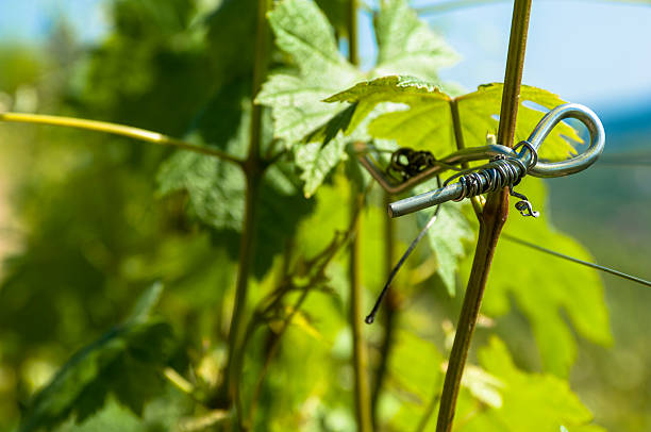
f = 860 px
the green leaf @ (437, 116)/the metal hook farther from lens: the green leaf
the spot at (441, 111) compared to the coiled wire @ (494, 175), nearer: the coiled wire @ (494, 175)
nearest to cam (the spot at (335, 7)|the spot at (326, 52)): the spot at (326, 52)
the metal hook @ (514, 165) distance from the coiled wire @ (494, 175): 9 mm
